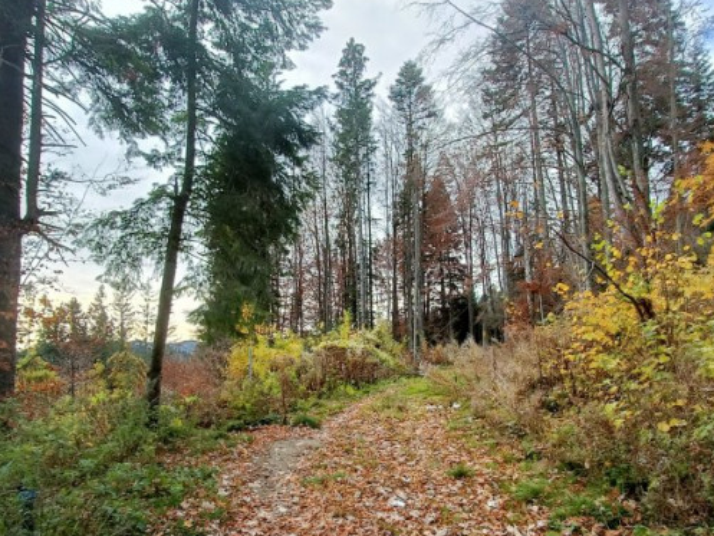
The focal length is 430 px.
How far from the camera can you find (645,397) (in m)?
4.16

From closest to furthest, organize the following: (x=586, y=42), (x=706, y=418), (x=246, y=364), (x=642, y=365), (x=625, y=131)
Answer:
1. (x=706, y=418)
2. (x=642, y=365)
3. (x=625, y=131)
4. (x=586, y=42)
5. (x=246, y=364)

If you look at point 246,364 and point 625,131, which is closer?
point 625,131

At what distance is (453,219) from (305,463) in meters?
13.3

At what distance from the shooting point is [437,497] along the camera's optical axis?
4.44 metres

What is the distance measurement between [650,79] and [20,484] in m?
11.7

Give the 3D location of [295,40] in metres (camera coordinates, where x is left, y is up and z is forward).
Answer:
(1.26, 4.36, 9.11)

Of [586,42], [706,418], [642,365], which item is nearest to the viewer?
[706,418]

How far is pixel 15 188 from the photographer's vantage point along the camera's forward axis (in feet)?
17.3

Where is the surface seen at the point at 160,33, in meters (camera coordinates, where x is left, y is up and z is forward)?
(2.98, 3.42, 6.85)

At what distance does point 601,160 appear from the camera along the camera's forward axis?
682 centimetres

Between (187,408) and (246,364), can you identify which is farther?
(246,364)

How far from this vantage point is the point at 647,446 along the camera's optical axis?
12.8 ft

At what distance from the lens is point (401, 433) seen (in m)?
6.97

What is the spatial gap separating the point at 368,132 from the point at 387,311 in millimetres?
9827

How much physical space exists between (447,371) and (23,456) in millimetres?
9116

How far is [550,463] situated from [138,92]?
697 centimetres

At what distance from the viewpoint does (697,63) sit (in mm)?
16481

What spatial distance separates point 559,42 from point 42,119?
906 centimetres

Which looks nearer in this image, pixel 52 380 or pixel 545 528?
pixel 545 528

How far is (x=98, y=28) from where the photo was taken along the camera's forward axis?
213 inches

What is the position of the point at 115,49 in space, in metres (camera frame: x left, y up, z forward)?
(2.87, 2.51, 5.34)

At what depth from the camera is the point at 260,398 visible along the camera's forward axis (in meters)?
8.78
